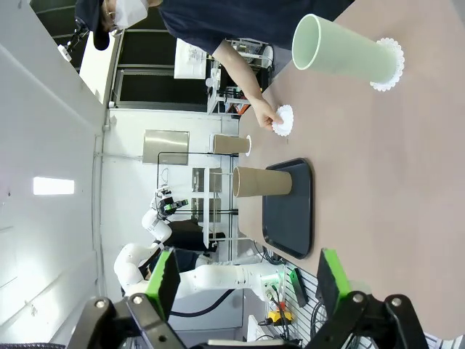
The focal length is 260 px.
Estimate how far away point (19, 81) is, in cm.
158.7
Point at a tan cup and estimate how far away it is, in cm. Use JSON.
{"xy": [251, 182], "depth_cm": 68.7}
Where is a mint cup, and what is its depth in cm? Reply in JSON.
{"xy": [327, 47], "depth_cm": 29.3}
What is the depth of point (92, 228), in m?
3.83
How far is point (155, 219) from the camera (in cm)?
135.3
